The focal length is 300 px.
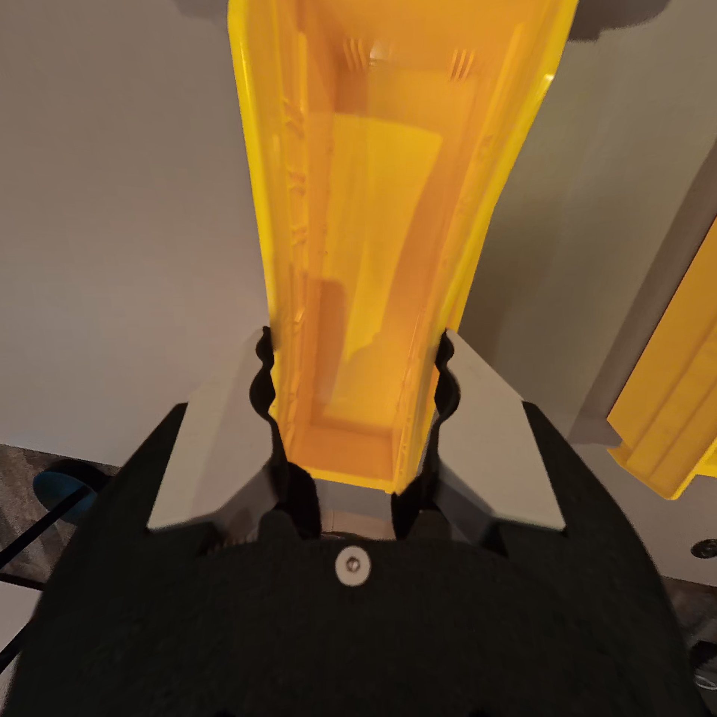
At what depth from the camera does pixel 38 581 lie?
1.993 metres

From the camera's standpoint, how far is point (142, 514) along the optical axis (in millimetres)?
61

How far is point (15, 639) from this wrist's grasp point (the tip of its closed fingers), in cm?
94.7

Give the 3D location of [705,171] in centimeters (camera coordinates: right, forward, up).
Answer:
(25.9, 22.5, 13.9)

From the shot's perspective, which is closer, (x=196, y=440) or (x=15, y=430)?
(x=196, y=440)

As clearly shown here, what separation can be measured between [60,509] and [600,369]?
2049 millimetres

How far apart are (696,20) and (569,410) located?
0.300 meters

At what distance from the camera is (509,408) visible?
8.7 centimetres

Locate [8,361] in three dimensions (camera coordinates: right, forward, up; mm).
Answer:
(-449, 386, -4)

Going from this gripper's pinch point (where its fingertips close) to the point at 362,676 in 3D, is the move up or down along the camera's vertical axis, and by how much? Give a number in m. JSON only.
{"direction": "down", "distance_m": 0.056}

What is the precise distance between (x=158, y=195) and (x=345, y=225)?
7.83 inches

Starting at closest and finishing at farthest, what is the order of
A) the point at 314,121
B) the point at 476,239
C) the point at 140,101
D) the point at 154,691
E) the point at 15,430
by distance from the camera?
the point at 154,691 → the point at 476,239 → the point at 314,121 → the point at 140,101 → the point at 15,430

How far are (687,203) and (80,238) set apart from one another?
21.41 inches

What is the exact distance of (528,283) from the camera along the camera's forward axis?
272 millimetres

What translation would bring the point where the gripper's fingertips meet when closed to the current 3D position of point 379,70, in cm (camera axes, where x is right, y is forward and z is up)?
(1.3, 2.5, 15.5)

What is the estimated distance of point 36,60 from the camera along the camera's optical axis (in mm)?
248

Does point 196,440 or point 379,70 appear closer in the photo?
point 196,440

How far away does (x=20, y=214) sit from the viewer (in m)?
0.303

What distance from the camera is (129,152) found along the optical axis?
268mm

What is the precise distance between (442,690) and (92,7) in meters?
0.422

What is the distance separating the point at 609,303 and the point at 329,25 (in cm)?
29.3

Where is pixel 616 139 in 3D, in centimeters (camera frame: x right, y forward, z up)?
(19.2, 22.3, 16.3)

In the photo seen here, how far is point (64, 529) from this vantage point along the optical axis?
5.519 feet

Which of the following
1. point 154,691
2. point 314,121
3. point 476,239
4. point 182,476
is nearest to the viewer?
point 154,691

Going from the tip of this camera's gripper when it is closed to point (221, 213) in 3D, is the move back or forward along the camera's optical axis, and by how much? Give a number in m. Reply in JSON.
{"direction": "forward", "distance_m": 0.128}

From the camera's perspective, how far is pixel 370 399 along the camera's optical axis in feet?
0.865

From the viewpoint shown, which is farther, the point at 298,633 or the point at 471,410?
the point at 471,410
